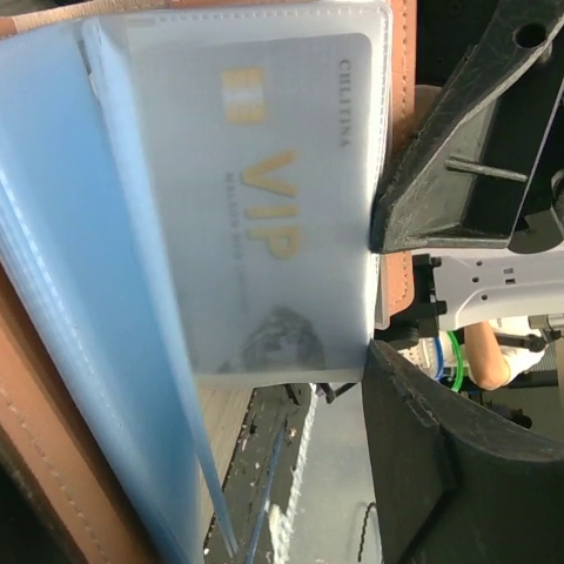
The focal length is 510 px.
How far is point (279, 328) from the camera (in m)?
0.121
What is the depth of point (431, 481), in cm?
7.8
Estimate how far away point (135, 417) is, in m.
0.086
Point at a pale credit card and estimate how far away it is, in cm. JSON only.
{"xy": [262, 134], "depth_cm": 9.9}
